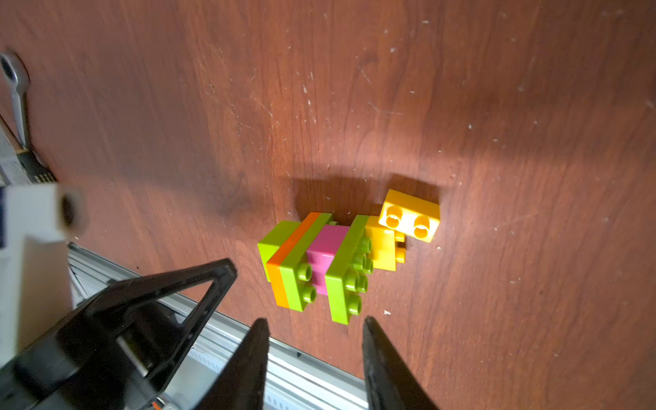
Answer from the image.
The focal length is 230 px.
<question>how far away is point (275, 325) from the camera in this shot</question>
<answer>The depth is 27.8 cm.</answer>
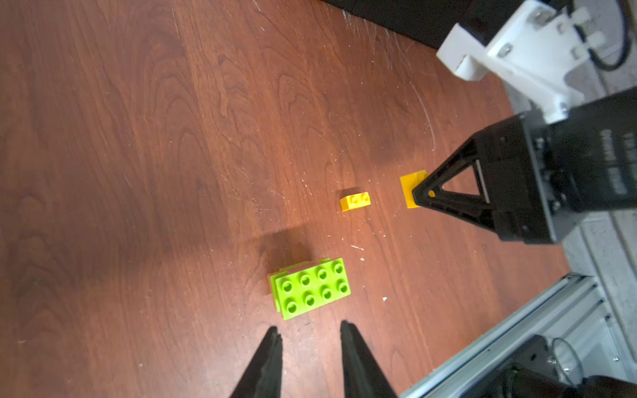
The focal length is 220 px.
<question>how far away is point (269, 250) from the camera in this shot</question>
<answer>The depth is 25.3 cm.</answer>
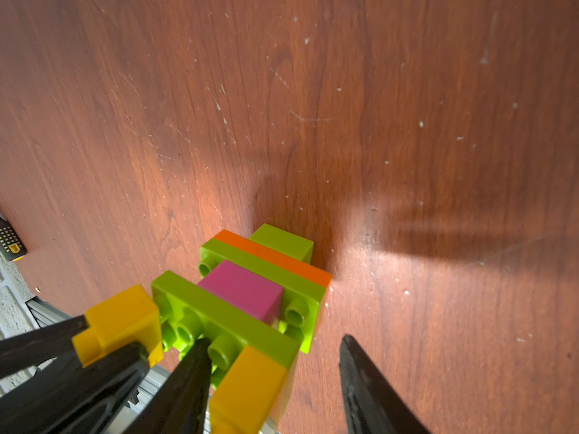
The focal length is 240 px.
<question>how far away is point (406, 125) from the camera in this shot</question>
<answer>The depth is 9.5 cm.</answer>
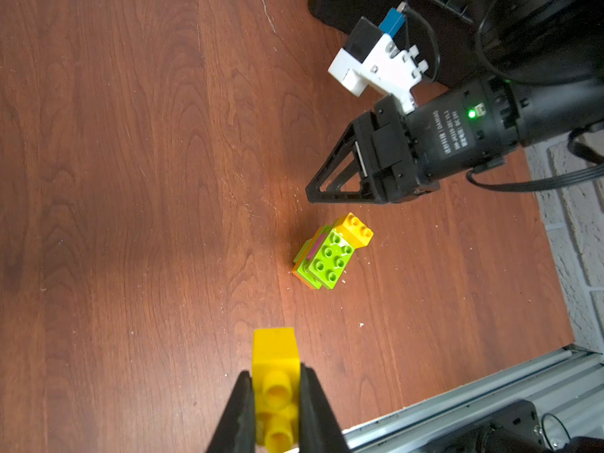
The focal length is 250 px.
<question>how far away is point (526, 245) from the camera in this shot</question>
<answer>The depth is 49.4 cm.</answer>
